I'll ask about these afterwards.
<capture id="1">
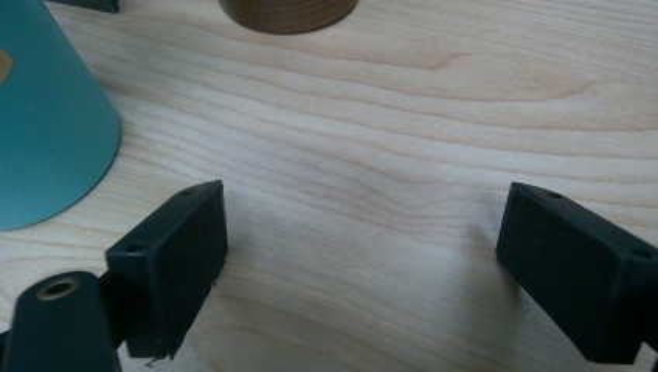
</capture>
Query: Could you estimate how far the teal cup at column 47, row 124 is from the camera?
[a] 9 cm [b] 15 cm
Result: [a] 9 cm
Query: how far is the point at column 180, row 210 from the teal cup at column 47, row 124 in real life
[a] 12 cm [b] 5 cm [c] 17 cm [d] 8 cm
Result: [b] 5 cm
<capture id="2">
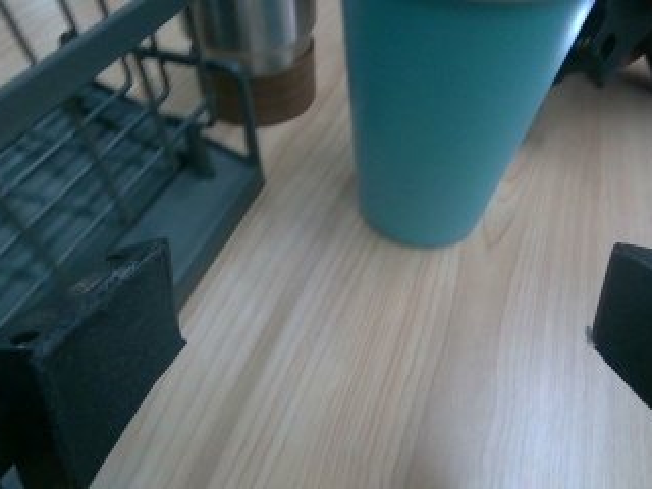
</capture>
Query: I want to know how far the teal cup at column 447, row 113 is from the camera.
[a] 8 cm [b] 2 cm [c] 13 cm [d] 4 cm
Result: [c] 13 cm
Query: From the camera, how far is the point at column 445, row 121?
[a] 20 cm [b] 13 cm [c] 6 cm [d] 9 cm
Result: [b] 13 cm
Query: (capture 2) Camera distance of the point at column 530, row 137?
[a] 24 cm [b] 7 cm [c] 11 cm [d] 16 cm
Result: [a] 24 cm
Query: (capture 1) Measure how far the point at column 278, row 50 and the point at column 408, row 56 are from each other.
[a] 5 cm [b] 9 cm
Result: [a] 5 cm
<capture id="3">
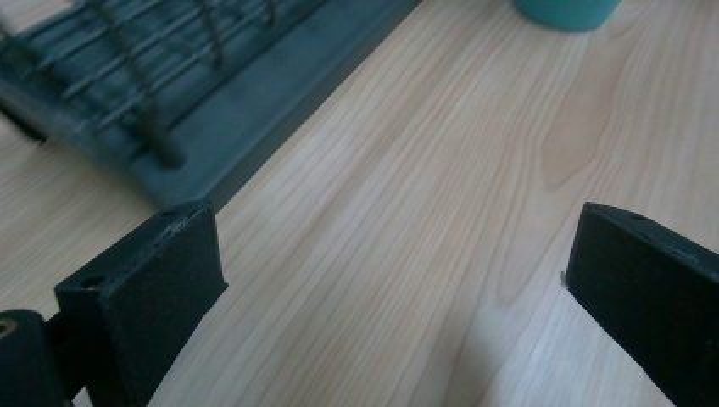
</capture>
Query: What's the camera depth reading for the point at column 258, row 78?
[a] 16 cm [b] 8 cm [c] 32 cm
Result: [a] 16 cm
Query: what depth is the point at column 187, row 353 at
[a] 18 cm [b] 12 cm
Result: [b] 12 cm
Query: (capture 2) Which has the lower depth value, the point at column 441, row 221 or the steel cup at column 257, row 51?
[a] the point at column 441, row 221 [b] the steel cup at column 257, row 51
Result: [a] the point at column 441, row 221
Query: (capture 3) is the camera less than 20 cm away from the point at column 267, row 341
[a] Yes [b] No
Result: [a] Yes
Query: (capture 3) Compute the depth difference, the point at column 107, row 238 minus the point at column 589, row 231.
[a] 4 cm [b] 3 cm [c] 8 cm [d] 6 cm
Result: [d] 6 cm
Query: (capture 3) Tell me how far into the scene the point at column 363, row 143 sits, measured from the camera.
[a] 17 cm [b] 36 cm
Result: [a] 17 cm
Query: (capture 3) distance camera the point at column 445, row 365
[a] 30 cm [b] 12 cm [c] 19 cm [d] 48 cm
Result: [b] 12 cm
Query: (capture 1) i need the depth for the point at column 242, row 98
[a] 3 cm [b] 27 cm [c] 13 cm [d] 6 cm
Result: [c] 13 cm
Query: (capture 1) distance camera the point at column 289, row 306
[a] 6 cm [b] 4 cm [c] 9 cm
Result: [c] 9 cm
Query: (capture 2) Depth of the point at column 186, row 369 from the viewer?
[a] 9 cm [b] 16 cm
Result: [b] 16 cm
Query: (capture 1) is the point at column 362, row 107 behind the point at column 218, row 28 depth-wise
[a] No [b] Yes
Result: [a] No
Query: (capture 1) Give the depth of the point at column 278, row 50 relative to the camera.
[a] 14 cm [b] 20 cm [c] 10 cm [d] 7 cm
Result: [a] 14 cm
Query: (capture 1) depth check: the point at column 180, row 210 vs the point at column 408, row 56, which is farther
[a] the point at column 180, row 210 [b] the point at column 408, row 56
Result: [b] the point at column 408, row 56
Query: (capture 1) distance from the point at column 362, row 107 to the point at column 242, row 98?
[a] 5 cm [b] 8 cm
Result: [a] 5 cm
